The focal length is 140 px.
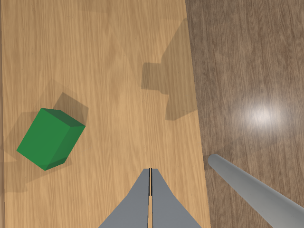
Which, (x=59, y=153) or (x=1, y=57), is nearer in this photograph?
(x=59, y=153)

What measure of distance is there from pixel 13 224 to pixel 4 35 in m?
0.269

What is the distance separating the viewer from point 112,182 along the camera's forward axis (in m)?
0.179

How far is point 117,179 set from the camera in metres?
0.179

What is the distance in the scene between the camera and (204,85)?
3.134 ft

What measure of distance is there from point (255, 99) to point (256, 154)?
356 millimetres

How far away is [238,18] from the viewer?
0.960m

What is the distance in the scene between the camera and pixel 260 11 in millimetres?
947

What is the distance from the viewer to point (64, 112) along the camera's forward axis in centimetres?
19.1

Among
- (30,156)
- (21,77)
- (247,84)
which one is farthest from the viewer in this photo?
(247,84)

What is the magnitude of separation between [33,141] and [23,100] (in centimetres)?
7.8

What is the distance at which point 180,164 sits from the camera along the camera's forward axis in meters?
0.172

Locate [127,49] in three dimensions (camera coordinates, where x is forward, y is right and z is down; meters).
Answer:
(0.188, -0.033, -0.086)

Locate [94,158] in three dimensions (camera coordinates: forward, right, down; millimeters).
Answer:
(183, -76, 59)

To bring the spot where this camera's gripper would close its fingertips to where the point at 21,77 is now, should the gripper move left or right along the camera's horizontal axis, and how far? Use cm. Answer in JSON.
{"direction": "left", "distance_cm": 18.6}

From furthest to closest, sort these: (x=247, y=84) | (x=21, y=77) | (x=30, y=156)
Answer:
(x=247, y=84), (x=21, y=77), (x=30, y=156)

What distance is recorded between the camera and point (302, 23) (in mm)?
917

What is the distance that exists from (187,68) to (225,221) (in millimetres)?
1113

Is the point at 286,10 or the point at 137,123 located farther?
the point at 286,10

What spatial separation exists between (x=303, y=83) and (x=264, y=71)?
9.77 inches

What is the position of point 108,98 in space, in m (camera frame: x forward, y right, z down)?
(0.186, -0.058, -0.021)

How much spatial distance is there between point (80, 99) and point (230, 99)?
0.972 m

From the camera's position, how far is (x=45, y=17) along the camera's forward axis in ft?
0.666

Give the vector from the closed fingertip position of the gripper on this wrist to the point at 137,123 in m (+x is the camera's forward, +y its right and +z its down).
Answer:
(0.067, -0.017, -0.036)

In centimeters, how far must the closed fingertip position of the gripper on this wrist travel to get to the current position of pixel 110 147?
8.7
